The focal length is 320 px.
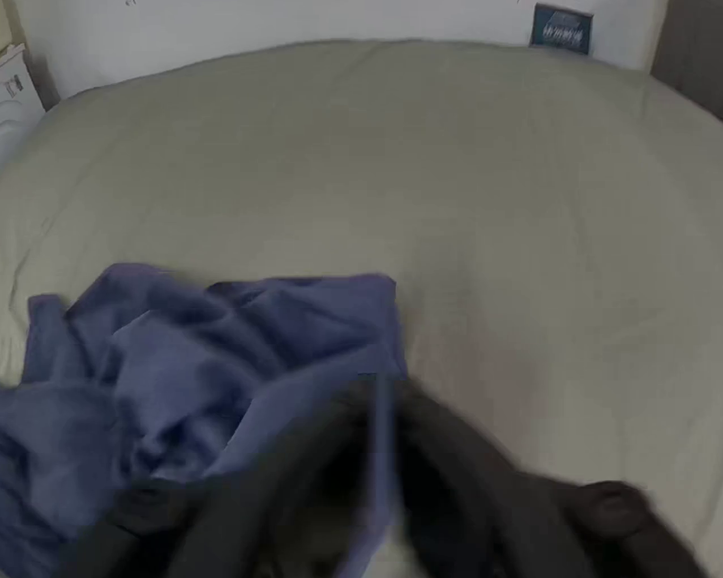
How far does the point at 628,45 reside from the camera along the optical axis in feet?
1.570

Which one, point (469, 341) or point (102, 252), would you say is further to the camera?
point (102, 252)

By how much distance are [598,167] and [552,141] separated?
0.196ft

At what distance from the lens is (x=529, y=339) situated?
17.8 cm

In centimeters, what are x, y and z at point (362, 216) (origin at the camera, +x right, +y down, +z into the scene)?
(0.0, -5.6, 24.6)

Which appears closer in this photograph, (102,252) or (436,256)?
(436,256)

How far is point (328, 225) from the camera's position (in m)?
0.244

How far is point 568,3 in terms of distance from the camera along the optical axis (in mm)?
451

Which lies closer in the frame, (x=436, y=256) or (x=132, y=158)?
(x=436, y=256)

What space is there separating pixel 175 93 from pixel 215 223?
46.4 centimetres

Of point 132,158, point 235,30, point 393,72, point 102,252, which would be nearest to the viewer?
point 102,252

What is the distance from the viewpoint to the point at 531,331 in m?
0.180

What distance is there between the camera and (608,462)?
0.428 feet

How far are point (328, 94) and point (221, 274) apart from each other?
30.7cm

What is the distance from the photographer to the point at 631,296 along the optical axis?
17.8 cm

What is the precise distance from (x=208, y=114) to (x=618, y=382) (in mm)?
555

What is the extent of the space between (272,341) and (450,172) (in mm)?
206

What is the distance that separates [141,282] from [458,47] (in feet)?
2.117

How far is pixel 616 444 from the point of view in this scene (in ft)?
0.441

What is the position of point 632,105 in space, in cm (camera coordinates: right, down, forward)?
(43.1, -27.4, 32.5)

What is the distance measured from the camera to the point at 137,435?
0.158 metres

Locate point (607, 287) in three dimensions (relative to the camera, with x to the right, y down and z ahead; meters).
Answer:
(0.173, 0.006, 0.185)

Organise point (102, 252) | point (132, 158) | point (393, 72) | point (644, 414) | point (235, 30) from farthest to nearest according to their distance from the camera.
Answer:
point (235, 30) → point (393, 72) → point (132, 158) → point (102, 252) → point (644, 414)
